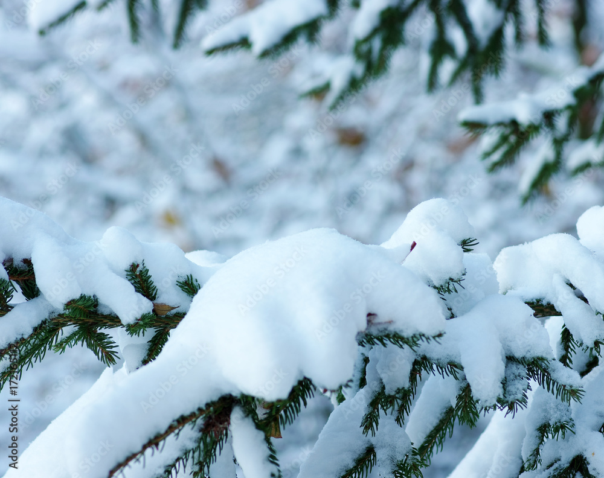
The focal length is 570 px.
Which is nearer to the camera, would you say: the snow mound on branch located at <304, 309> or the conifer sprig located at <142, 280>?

snow mound on branch

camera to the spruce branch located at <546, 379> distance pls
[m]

0.563

